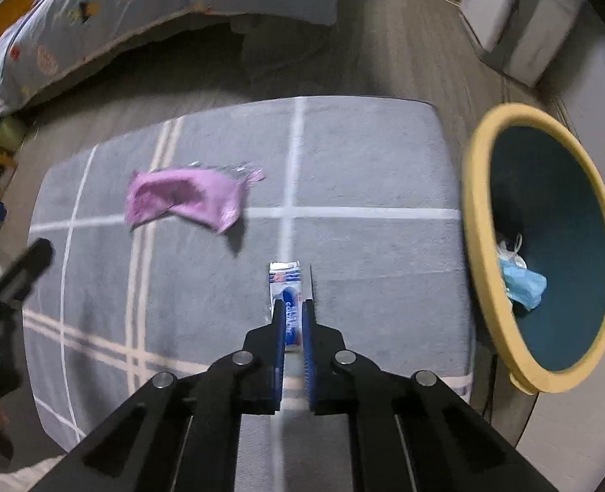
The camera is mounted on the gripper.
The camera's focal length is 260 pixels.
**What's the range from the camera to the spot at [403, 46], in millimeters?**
515 millimeters

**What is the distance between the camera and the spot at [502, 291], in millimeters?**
119 millimeters

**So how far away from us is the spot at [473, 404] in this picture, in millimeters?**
322 millimeters

